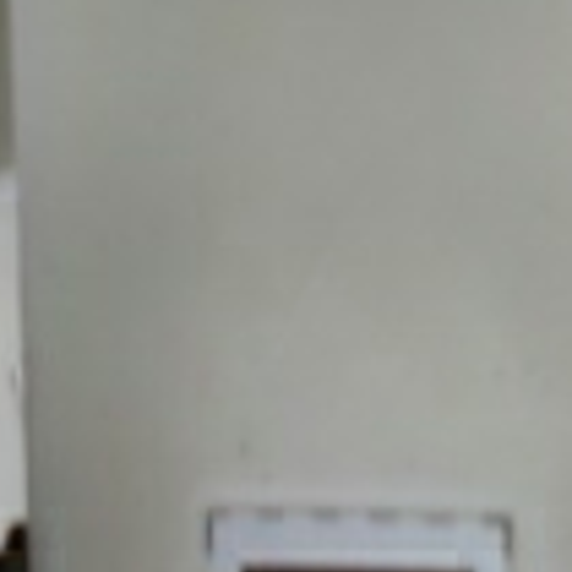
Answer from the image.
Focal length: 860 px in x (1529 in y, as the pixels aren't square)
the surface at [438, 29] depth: 6.8 cm
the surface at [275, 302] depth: 7.1 cm
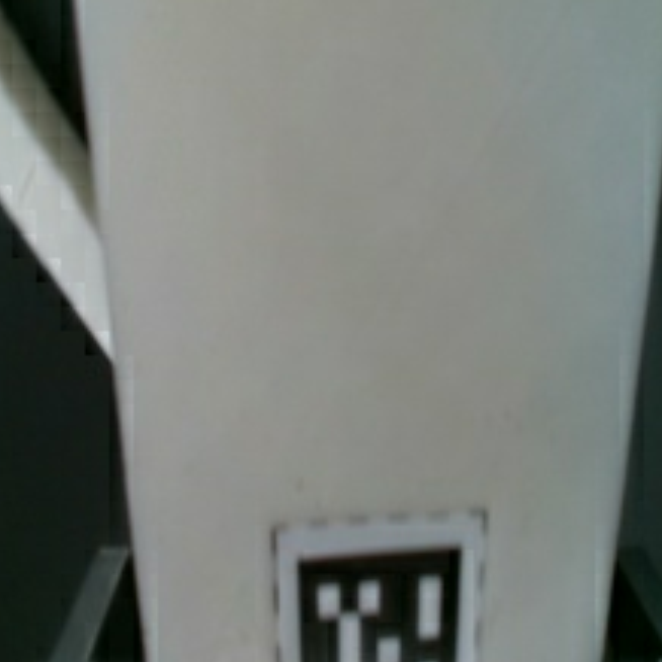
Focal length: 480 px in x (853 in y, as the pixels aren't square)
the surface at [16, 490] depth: 24.5 cm
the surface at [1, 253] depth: 22.2 cm
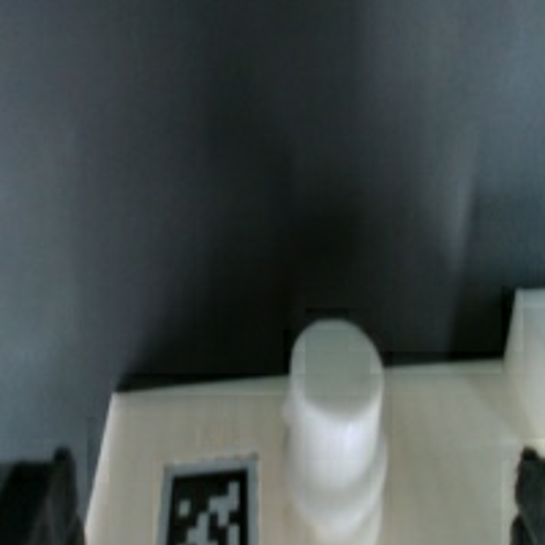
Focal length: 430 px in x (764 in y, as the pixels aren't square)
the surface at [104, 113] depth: 10.5 cm
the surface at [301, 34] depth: 10.3 cm
